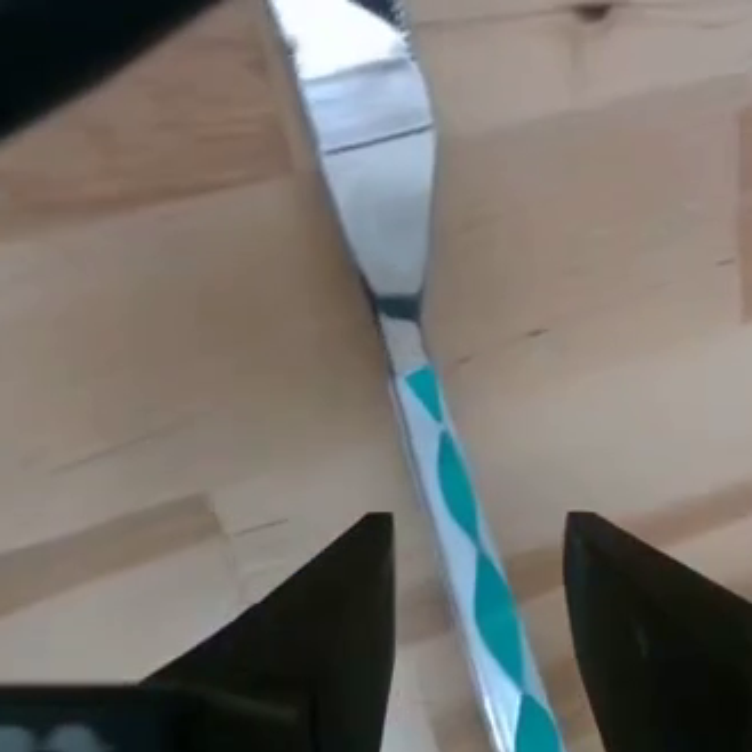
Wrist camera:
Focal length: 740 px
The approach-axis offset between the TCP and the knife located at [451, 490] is 0.6 in.
